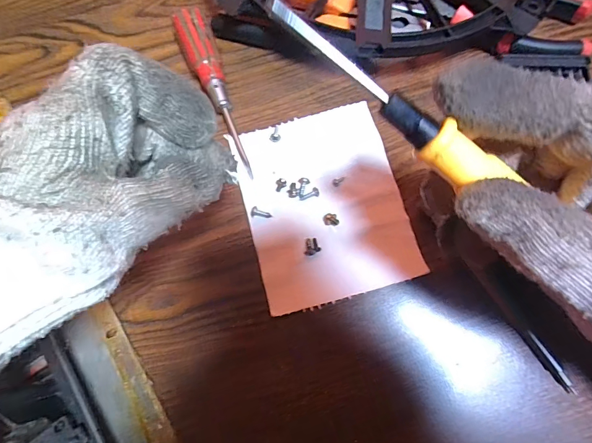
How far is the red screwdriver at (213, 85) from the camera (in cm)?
26.8
